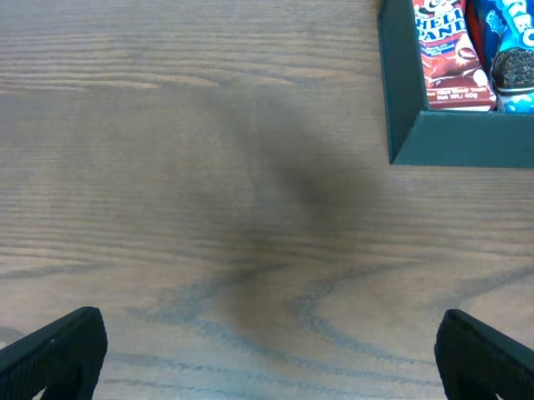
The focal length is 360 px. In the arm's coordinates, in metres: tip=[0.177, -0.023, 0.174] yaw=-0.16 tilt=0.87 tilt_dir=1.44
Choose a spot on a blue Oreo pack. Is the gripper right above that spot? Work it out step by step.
Blue Oreo pack: at (517, 57)
Going straight down, the gripper lands at: (275, 347)
Error right in the image ~ 0.184 m
Error up in the image ~ 0.203 m
Image right, in the arm's axes = (cos(yaw), sin(yaw)) = (cos(-0.16), sin(-0.16)) = (0.987, -0.159)
Image up, in the arm's axes = (-sin(yaw), cos(yaw)) = (0.159, 0.987)
Move = error right * image right + error up * image up = 0.184 * (0.987, -0.159) + 0.203 * (0.159, 0.987) = (0.214, 0.171) m
New position = tip + move = (0.177, -0.023) + (0.214, 0.171) = (0.391, 0.148) m
Distance to move = sqrt(0.214**2 + 0.171**2) = 0.274 m
Lined up (within 0.02 m)? 0.274 >= 0.02, so no
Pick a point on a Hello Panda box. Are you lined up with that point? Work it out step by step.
Hello Panda box: at (458, 90)
Going straight down, the gripper lands at: (275, 347)
Error right in the image ~ 0.146 m
Error up in the image ~ 0.188 m
Image right, in the arm's axes = (cos(yaw), sin(yaw)) = (cos(-0.16), sin(-0.16)) = (0.987, -0.159)
Image up, in the arm's axes = (-sin(yaw), cos(yaw)) = (0.159, 0.987)
Move = error right * image right + error up * image up = 0.146 * (0.987, -0.159) + 0.188 * (0.159, 0.987) = (0.174, 0.162) m
New position = tip + move = (0.177, -0.023) + (0.174, 0.162) = (0.351, 0.139) m
Distance to move = sqrt(0.174**2 + 0.162**2) = 0.238 m
Lined up (within 0.02 m)? 0.238 >= 0.02, so no
